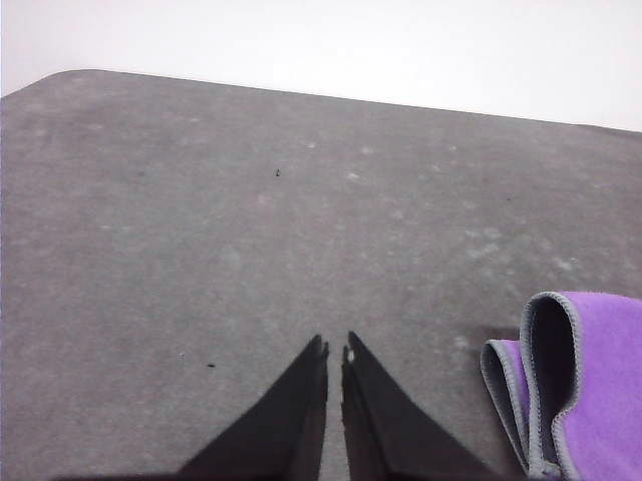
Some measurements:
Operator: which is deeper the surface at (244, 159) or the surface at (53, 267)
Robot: the surface at (244, 159)
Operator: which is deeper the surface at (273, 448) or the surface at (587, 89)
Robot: the surface at (587, 89)
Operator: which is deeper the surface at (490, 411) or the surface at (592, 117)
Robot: the surface at (592, 117)
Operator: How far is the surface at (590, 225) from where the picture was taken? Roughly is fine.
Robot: 45 cm
